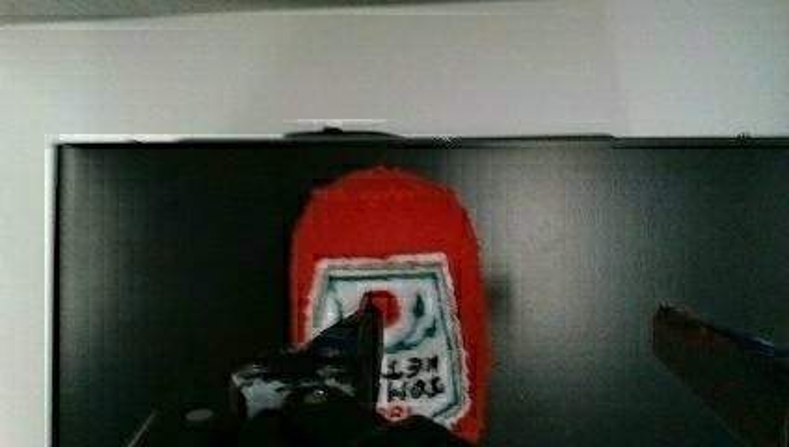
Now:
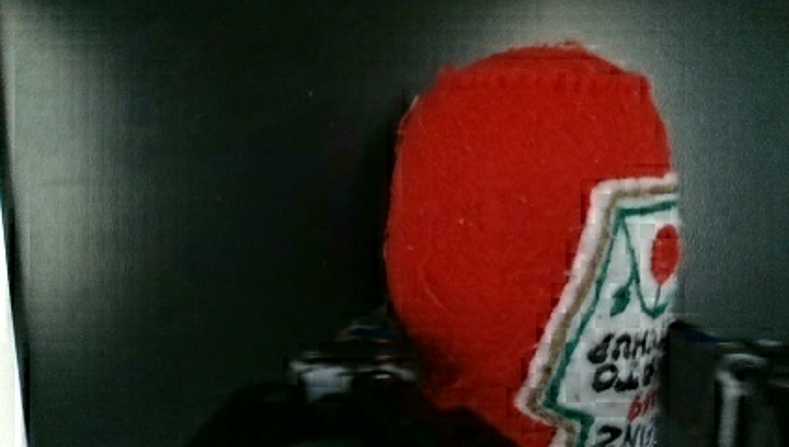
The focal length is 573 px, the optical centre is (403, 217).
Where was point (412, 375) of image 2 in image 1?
on the gripper
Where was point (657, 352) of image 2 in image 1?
moved
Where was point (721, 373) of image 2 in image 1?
on the gripper
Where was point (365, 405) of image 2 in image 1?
on the gripper
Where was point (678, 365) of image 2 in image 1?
on the gripper
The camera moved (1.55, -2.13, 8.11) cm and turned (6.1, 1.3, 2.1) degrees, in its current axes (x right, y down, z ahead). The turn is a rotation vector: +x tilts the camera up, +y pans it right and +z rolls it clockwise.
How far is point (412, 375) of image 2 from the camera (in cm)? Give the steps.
Same point in image 1: it moves with the camera, so can't triangulate
Depth by eye ≈ 11.3 cm
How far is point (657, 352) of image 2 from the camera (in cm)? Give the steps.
Same point in image 1: it moved, so can't triangulate
Depth by eye ≈ 13.1 cm
